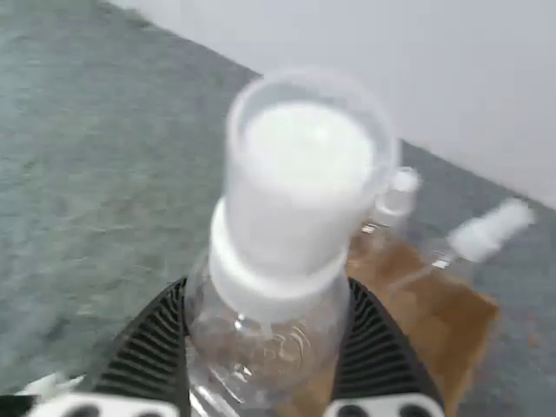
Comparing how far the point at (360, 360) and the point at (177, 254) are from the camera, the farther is the point at (177, 254).
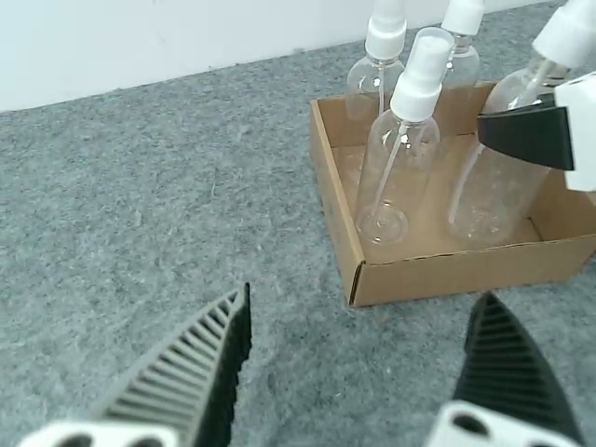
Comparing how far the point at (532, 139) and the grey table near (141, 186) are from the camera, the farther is the grey table near (141, 186).
